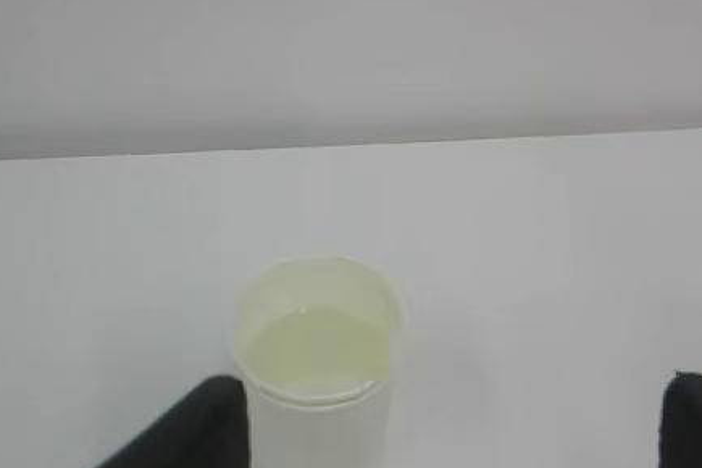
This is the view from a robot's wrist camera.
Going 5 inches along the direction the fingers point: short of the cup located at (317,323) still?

Yes

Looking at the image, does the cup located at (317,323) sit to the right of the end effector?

No

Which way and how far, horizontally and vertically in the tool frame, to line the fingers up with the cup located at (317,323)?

2.2 inches to the left, 3.5 inches down

